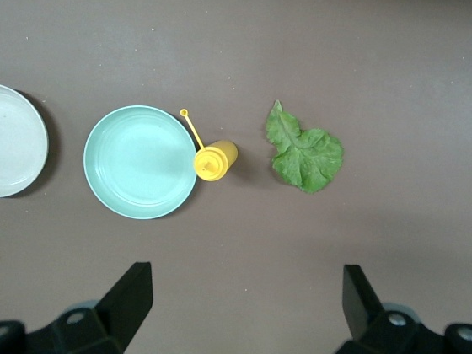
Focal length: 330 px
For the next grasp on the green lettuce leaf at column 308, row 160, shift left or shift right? right
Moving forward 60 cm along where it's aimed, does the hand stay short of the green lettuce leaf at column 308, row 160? no
